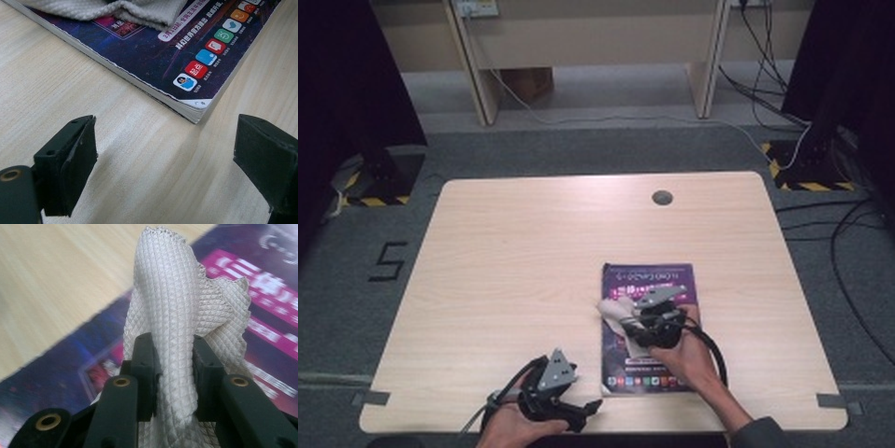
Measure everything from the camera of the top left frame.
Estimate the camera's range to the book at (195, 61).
Roughly 141 mm from the viewpoint.
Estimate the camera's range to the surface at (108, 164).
Roughly 114 mm from the viewpoint.
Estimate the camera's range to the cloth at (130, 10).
Roughly 154 mm from the viewpoint.
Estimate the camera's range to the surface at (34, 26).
Roughly 162 mm from the viewpoint.
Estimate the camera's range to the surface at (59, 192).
Roughly 64 mm from the viewpoint.
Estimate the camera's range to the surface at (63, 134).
Roughly 75 mm from the viewpoint.
